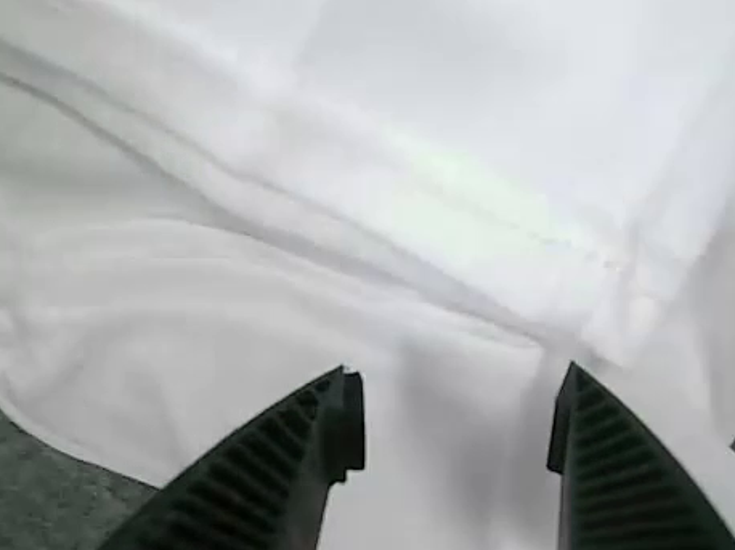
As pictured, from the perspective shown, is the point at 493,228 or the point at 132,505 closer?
the point at 493,228

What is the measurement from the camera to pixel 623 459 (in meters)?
0.101

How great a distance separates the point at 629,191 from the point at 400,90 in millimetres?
51

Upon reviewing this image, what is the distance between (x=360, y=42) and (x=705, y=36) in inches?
2.61

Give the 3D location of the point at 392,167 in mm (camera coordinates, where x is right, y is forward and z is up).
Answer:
(5, 147, 22)

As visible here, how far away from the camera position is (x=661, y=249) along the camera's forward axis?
0.147 meters

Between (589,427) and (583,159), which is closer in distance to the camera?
(589,427)

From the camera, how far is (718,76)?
0.457 feet

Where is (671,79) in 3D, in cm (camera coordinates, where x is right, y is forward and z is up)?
(6.0, 14.1, 3.8)

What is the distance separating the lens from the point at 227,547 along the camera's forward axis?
3.53 inches

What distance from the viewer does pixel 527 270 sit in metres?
0.147

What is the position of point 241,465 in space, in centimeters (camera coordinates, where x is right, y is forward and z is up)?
(-1.8, 10.6, -2.8)

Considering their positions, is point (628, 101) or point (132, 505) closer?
point (628, 101)

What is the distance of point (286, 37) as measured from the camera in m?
0.143

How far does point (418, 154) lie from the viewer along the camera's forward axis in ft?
0.485

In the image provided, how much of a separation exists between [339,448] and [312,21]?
0.265 ft

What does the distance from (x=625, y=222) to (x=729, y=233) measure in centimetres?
2.4

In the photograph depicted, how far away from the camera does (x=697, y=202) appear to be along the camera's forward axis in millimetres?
145

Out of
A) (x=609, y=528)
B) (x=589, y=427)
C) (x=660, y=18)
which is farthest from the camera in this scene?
(x=660, y=18)

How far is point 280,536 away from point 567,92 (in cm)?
10.0

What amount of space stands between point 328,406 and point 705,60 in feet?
0.320

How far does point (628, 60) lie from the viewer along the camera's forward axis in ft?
0.463

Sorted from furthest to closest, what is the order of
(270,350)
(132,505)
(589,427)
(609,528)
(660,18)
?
(132,505) > (270,350) > (660,18) > (589,427) > (609,528)
